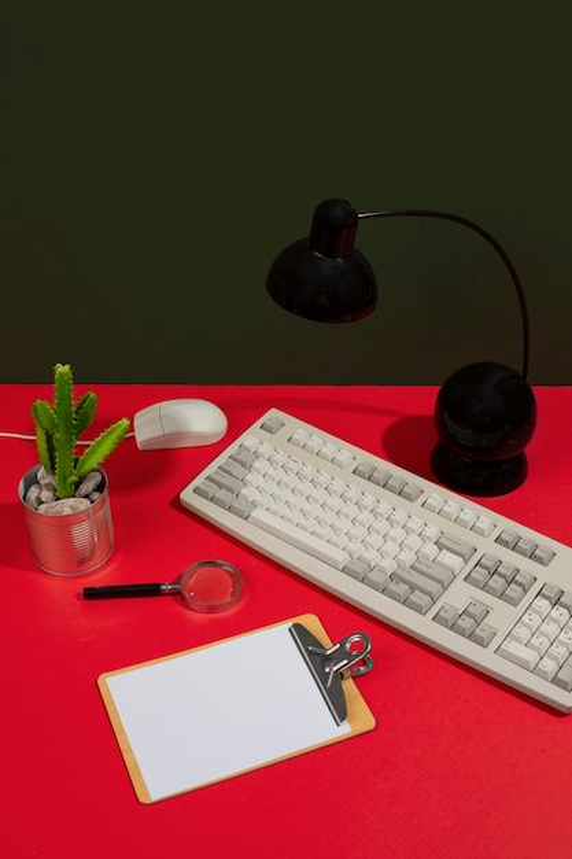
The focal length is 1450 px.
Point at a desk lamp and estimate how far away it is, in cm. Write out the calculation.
Position in the image: (464, 397)
Opposite edges: (310, 229), (524, 476)
Apparent size = √((524 - 310)² + (476 - 229)²) = 327 px
True size ≈ 34.4 cm
Distance = focal length · true size / apparent size = 1450 · 34.4 / 327 = 152.5 cm
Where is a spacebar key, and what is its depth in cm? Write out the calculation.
Position in the image: (299, 538)
Opposite edges: (251, 513), (346, 563)
Apparent size = √((346 - 251)² + (563 - 513)²) = 107 px
True size ≈ 10.8 cm
Distance = focal length · true size / apparent size = 1450 · 10.8 / 107 = 146.4 cm
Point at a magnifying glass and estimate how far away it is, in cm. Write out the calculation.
Position in the image: (187, 586)
Opposite edges: (84, 593), (242, 585)
Apparent size = √((242 - 84)² + (593 - 585)²) = 158 px
True size ≈ 15.8 cm
Distance = focal length · true size / apparent size = 1450 · 15.8 / 158 = 145.0 cm
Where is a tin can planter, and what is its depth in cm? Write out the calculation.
Position in the image: (69, 534)
Opposite edges: (18, 493), (110, 555)
Apparent size = √((110 - 18)² + (555 - 493)²) = 111 px
True size ≈ 11.0 cm
Distance = focal length · true size / apparent size = 1450 · 11.0 / 111 = 143.7 cm
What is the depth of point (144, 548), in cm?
150.2
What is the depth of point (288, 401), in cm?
172.3
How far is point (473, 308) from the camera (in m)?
1.97
